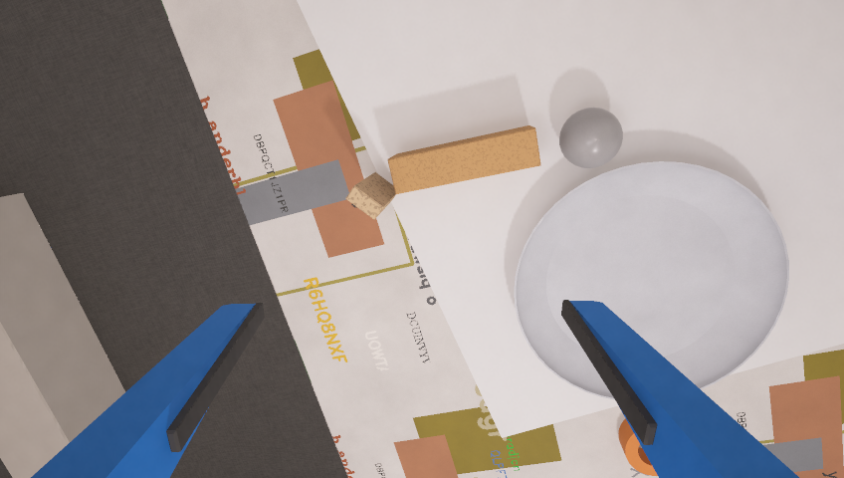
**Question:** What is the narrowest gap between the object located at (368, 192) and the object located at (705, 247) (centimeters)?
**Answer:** 10

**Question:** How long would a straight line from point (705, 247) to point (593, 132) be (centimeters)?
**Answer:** 13

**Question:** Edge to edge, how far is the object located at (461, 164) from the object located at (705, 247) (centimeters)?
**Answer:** 3

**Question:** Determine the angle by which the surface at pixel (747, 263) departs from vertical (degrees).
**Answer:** 64

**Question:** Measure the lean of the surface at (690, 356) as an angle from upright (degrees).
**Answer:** 65

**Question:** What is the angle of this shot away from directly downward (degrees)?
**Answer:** 18

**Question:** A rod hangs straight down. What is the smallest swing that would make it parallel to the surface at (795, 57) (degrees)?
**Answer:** 90

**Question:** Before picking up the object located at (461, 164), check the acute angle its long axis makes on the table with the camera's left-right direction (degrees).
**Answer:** 12

